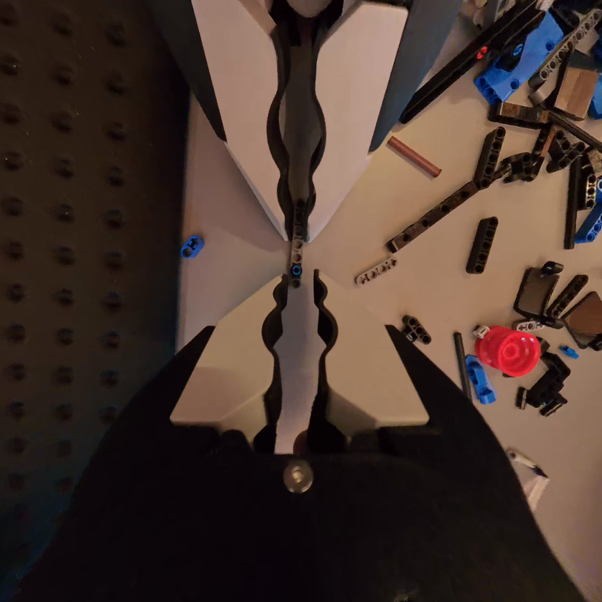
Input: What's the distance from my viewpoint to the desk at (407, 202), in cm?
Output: 16.9 centimeters
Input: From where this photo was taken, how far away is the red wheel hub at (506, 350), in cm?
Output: 17.8 centimeters
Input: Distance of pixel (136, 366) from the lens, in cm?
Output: 14.4 centimeters
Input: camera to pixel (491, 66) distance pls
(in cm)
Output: 15.8 centimeters
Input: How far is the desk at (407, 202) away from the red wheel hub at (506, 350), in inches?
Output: 4.9 inches
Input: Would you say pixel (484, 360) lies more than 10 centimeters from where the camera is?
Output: yep
